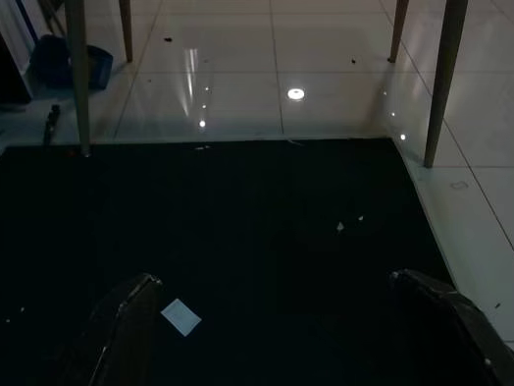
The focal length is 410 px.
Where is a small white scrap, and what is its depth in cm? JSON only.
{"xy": [181, 316], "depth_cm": 87.9}
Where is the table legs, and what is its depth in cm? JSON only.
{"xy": [446, 80], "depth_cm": 100.9}
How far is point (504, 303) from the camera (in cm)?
90.3
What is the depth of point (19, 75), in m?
1.33
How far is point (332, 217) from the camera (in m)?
1.05
